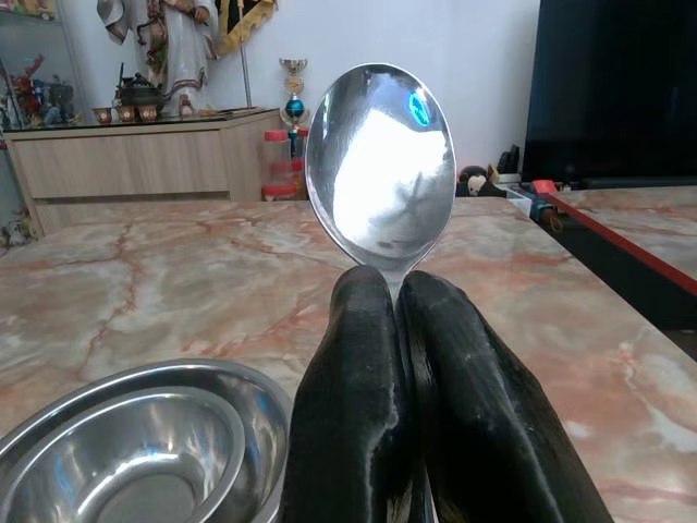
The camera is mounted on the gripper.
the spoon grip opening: 4.6cm
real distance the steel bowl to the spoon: 22.9cm
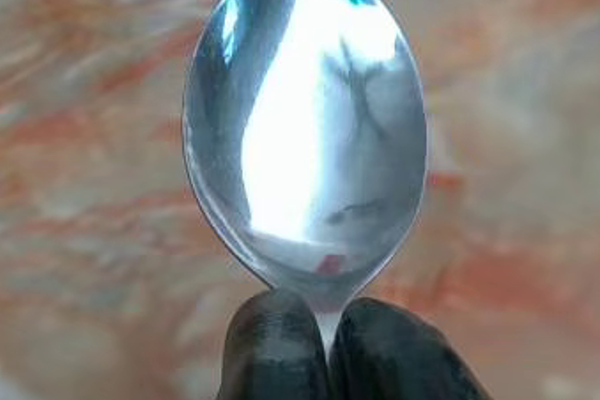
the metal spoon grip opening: 4.8cm
